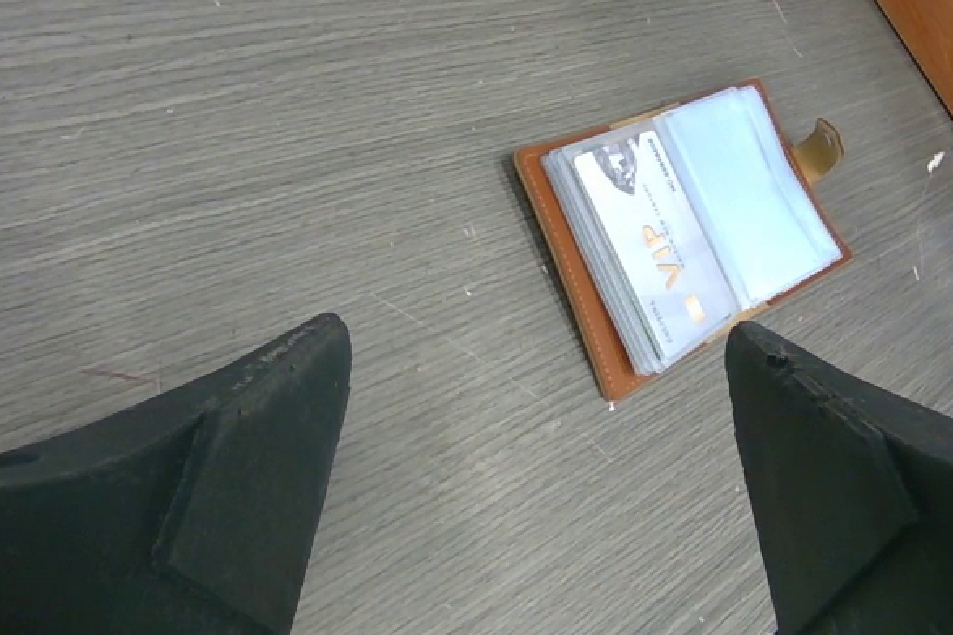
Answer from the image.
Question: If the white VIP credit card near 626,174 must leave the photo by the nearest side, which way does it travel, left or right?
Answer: Right.

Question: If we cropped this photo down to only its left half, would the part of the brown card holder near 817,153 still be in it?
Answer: No.

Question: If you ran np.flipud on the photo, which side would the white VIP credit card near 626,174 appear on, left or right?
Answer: Right.

